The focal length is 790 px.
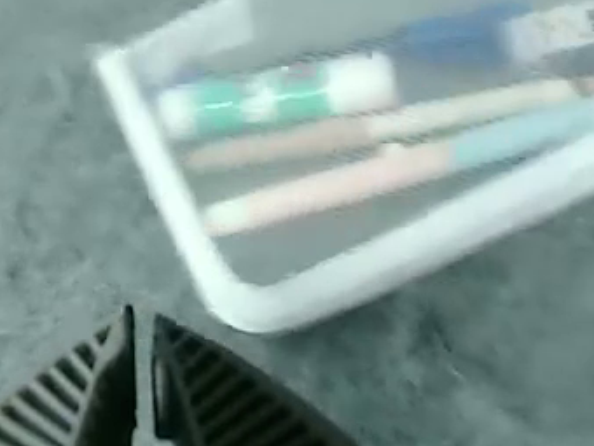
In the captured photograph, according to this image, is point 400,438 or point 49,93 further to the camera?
point 49,93

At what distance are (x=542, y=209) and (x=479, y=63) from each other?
5.2 centimetres

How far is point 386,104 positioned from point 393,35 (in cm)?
2.5

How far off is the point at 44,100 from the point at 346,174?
119 millimetres

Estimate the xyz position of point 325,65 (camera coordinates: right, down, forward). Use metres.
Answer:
(0.009, -0.052, 0.264)

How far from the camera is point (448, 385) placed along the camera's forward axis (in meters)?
0.219

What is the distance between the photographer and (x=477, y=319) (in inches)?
8.82

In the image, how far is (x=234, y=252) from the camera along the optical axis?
24.6cm

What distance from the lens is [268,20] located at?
27.6 centimetres

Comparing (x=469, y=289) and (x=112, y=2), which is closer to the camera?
(x=469, y=289)

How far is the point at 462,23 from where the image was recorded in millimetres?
260

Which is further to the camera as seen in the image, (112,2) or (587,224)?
(112,2)

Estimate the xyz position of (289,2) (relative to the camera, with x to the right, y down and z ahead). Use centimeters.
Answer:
(-0.3, -7.7, 27.7)

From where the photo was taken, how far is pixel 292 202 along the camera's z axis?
9.78 inches

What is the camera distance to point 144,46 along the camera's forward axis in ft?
0.931

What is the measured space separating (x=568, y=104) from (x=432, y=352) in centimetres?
8.4

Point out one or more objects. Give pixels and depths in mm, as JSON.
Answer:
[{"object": "slim blue pen", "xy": [456, 34], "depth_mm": 259}, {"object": "stubby white marker", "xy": [273, 102], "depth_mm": 263}]

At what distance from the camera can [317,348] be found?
22.9 cm
